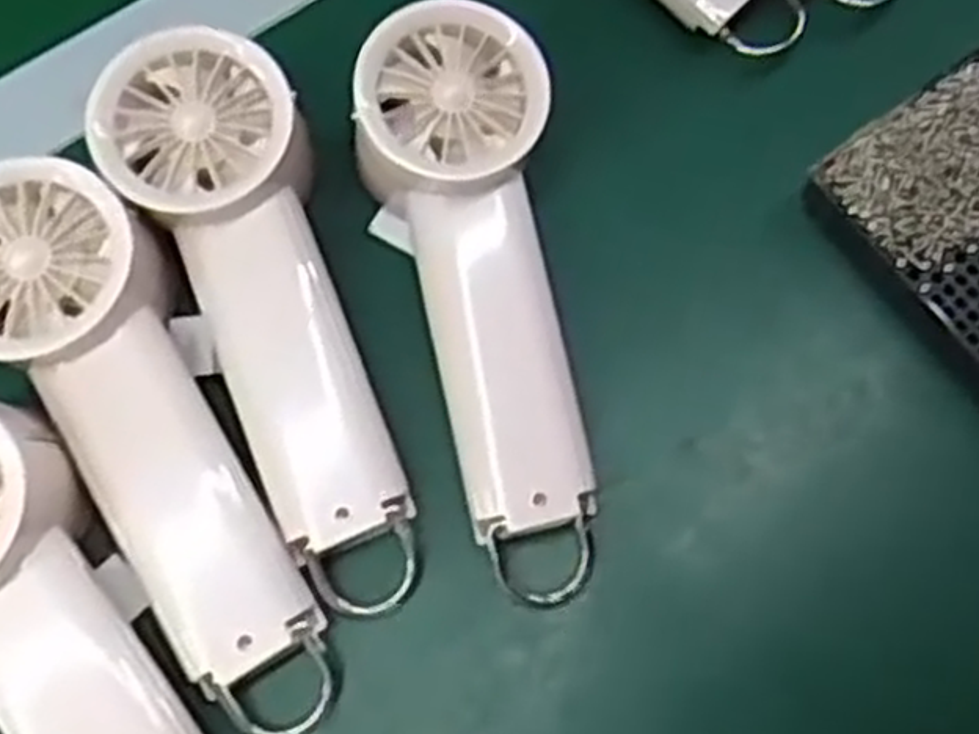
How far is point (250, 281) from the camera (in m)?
0.359
